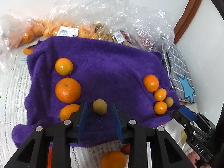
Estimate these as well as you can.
Operator: Jaw opening for the small brown-green round fruit seen at column 100, row 107?
a: 0.039 m b: 0.023 m c: 0.110 m d: 0.066 m
Robot: b
Operator: Is the purple towel seen at column 109, row 68 or is the small brown-green round fruit seen at column 100, row 107 the farther one from the camera?
a: the small brown-green round fruit b: the purple towel
Robot: b
